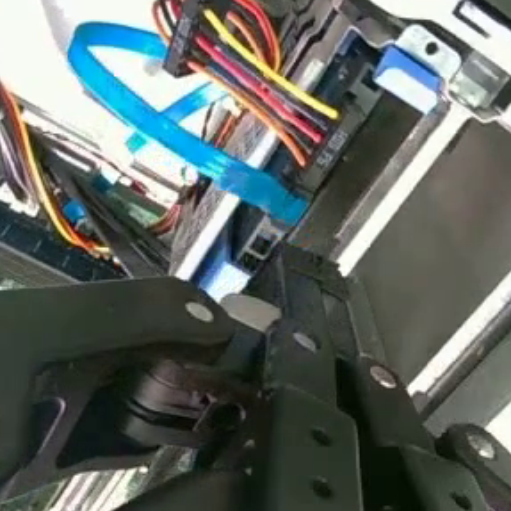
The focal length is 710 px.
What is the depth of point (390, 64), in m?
0.175
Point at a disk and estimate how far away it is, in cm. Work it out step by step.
Location: (399, 75)
Edges: (380, 60), (441, 99)
Apparent size = sqrt((441 - 380)**2 + (99 - 60)**2) = 72 px
True size ~ 1.9 cm
Distance = focal length * true size / apparent size = 710 * 1.9 / 72 = 18.7 cm
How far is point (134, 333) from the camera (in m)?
0.099
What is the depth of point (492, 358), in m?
0.208
